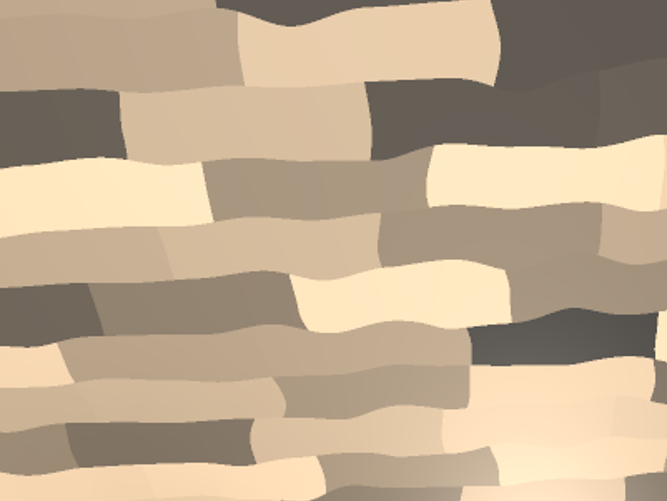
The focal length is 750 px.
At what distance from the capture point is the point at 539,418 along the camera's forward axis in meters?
0.126

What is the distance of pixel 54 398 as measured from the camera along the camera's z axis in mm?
130

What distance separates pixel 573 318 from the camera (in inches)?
4.54

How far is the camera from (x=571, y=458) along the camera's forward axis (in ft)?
0.428

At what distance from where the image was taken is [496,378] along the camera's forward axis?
4.82 inches

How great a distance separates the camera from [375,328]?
0.119m

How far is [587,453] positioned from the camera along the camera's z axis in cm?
12.9

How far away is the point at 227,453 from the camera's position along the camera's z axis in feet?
0.441
